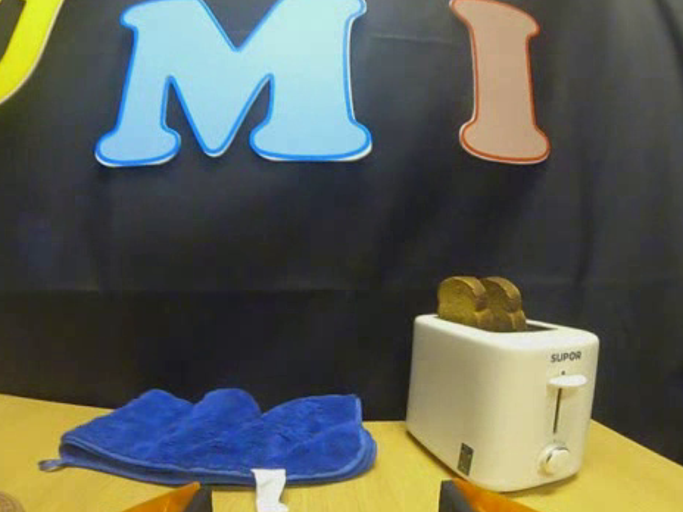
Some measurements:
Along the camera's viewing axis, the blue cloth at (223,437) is sixteen inches out.
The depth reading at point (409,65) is twenty-three inches.
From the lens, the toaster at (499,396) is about thirteen inches away.
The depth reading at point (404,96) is twenty-three inches.
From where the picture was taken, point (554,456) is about thirteen inches away.
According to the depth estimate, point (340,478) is fourteen inches from the camera.
